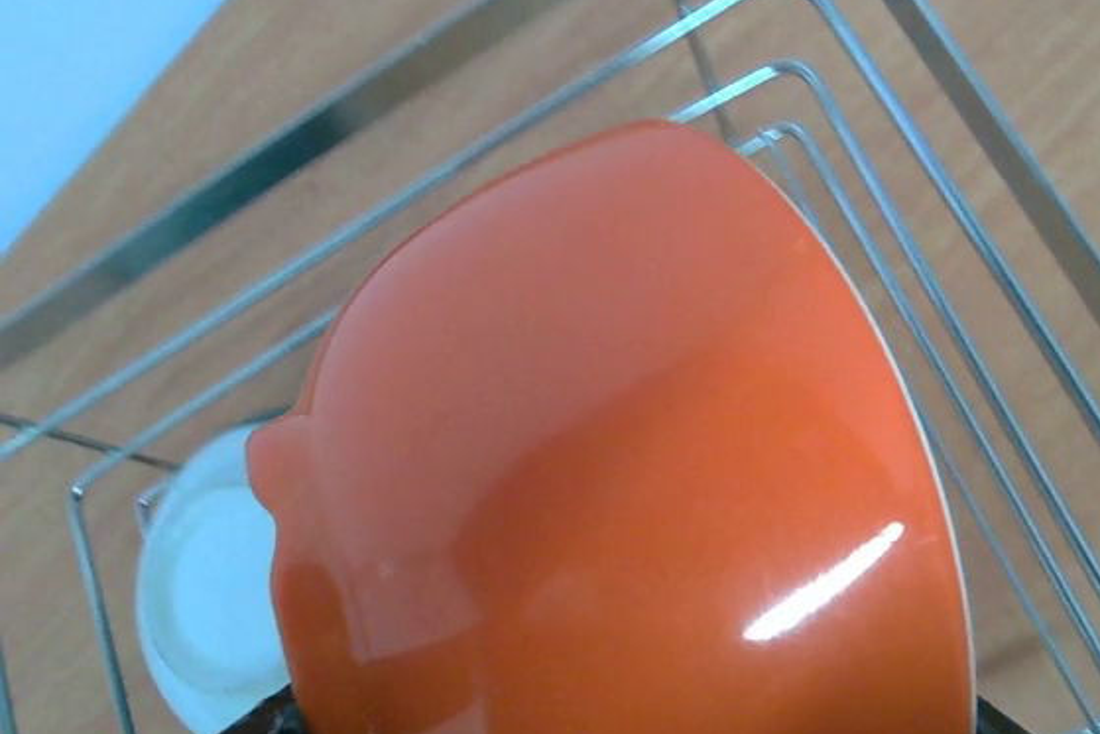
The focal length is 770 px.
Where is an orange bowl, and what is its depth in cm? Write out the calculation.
Position in the image: (630, 506)
Edge pixels: (277, 611), (936, 479)
Apparent span = √((936 - 277)² + (611 - 479)²) = 672 px
True span ≈ 6.6 cm
Depth = focal length × true span / apparent span = 770 × 6.6 / 672 = 7.6 cm
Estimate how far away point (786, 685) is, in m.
0.068
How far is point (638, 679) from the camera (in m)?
0.068
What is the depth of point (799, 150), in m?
0.264
